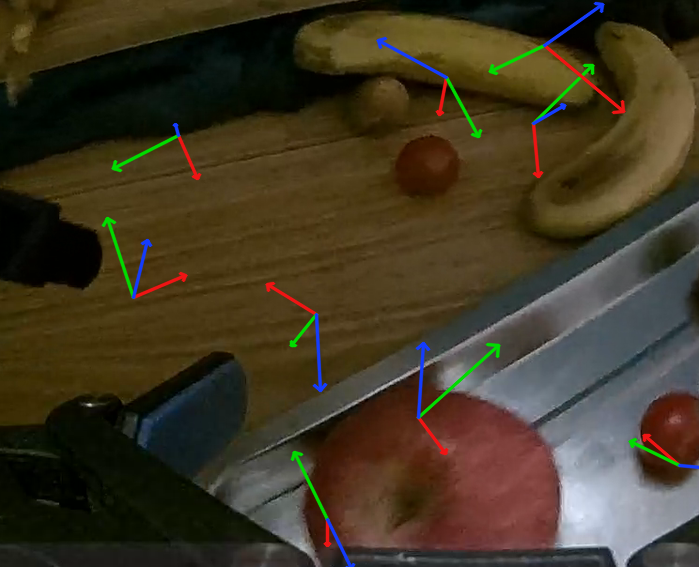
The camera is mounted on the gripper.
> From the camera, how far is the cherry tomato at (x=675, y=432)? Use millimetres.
199
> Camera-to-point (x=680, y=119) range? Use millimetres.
260
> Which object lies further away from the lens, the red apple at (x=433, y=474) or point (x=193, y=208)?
point (x=193, y=208)
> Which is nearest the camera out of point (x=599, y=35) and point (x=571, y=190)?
point (x=571, y=190)
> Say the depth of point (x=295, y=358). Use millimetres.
265
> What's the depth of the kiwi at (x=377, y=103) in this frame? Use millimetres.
305
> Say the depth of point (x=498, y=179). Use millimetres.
296
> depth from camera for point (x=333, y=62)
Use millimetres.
283
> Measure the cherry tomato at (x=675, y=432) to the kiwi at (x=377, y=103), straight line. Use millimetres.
188
